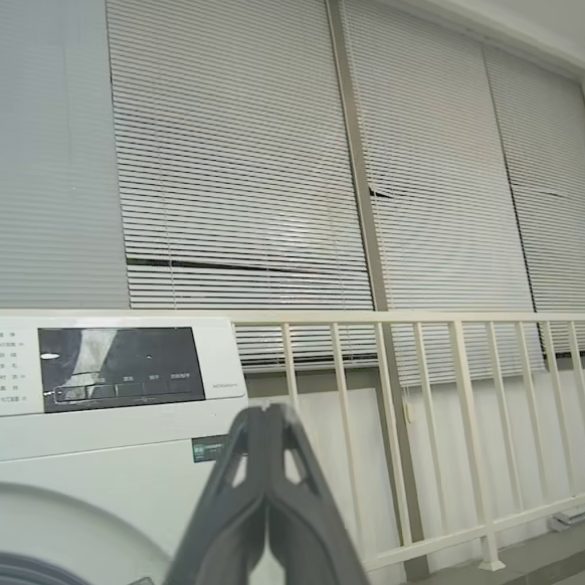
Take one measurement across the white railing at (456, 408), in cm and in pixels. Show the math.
True size ≈ 78.7 cm
Endpoints: (456, 313), (456, 545)
Apparent size = 545 − 313 = 232 px
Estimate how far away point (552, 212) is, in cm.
223.8
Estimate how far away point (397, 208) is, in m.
1.83
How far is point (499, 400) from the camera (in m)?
1.78
